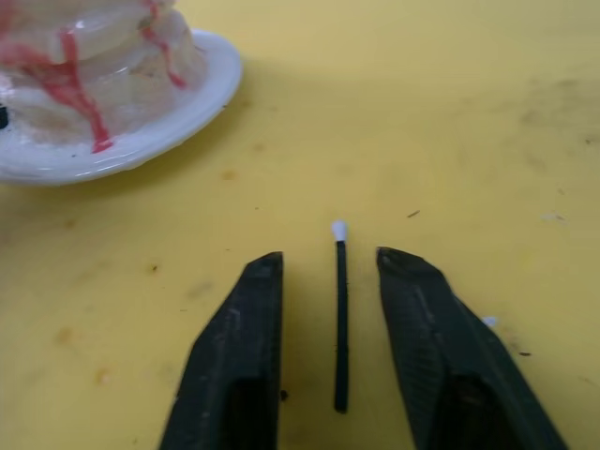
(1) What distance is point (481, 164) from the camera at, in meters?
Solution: Its depth is about 0.128 m.
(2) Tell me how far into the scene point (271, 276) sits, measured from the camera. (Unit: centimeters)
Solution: It's roughly 8.5 cm from the lens.
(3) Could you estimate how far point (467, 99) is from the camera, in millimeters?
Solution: Roughly 153 mm.
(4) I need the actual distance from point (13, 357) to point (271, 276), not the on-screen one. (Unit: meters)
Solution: It comes to 0.079 m.
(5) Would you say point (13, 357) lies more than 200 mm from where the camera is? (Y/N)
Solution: N
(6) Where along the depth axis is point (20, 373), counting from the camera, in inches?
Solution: I'd say 3.8 in.
